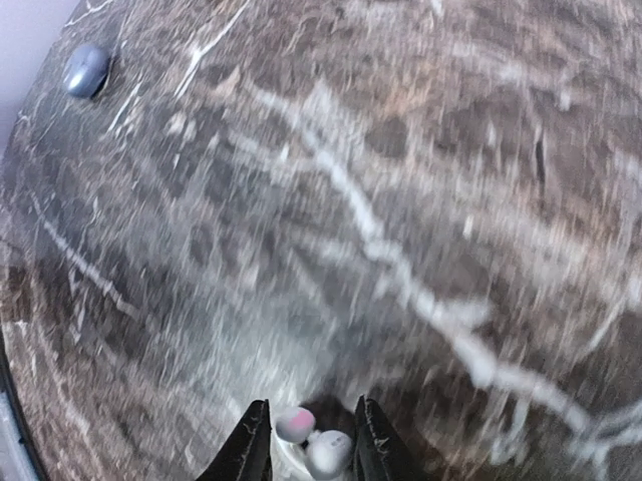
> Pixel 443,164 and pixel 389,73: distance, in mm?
About 40mm
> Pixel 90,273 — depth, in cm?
About 18.0cm
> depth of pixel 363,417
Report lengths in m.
About 0.087m
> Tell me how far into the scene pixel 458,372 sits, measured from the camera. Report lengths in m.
About 0.086m
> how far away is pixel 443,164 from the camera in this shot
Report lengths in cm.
About 9.7cm
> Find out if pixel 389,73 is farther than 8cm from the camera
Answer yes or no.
Yes
